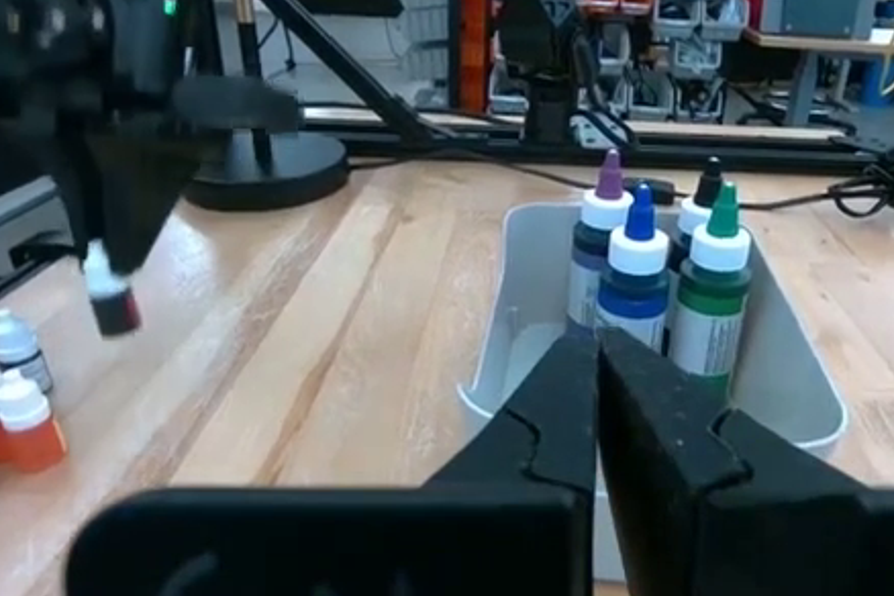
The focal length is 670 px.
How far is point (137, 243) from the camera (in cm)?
33.0
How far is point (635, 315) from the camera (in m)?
0.322
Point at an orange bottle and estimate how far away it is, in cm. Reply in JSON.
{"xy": [33, 437], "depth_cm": 29.2}
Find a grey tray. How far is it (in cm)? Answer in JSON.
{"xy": [782, 388], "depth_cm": 29.7}
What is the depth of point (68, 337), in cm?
39.2
